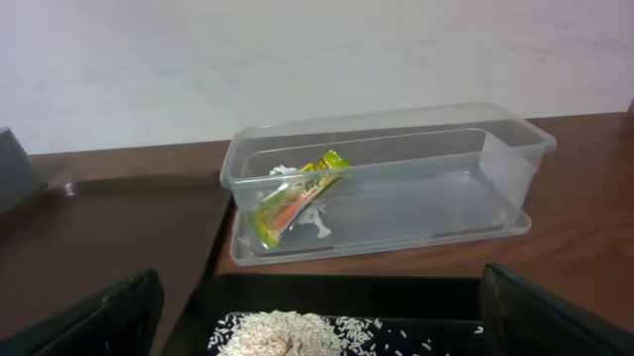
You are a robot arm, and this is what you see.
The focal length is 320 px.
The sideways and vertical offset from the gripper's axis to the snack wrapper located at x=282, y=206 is 3.4 centimetres left and 9.5 centimetres down.
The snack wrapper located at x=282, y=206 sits 24.1 centimetres from the gripper's fingertips.
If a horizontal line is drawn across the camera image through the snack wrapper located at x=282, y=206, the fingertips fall below it.
